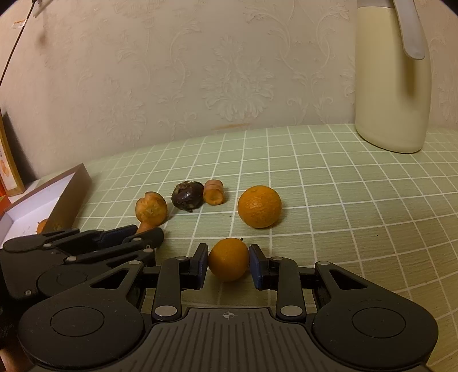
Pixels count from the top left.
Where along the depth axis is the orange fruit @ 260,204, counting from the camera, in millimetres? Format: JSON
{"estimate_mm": 180}
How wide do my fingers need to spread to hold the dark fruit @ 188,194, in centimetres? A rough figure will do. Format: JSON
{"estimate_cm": 4}
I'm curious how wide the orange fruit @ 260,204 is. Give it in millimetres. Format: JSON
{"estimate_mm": 39}
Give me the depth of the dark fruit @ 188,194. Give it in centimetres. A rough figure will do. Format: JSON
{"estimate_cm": 23}
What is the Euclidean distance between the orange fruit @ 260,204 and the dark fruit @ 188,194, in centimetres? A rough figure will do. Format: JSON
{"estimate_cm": 9}
